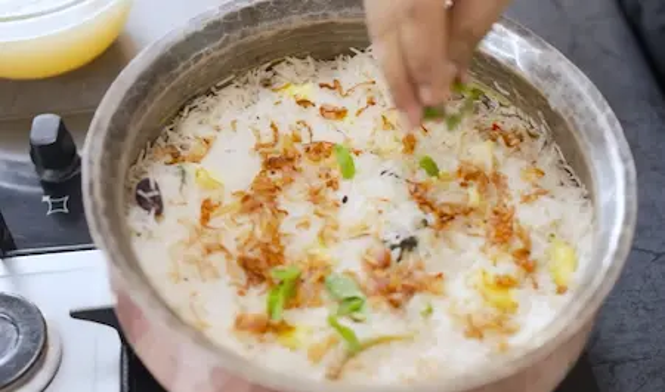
| the black stove knob located at 53,150–point 551,64 distance | 31 cm. |
| camera range to the black stove knob | 81 cm. |
| closer to camera (point 494,61 vs point 118,0) | Point 494,61. |
| distance from camera to the green herb garnish located at 281,290 | 71 cm. |
| point 485,329 depth (from camera) | 70 cm. |
| 3D distance between point 118,0 and the green herb garnish located at 281,290 | 30 cm. |
| depth reading for point 551,64 | 76 cm. |
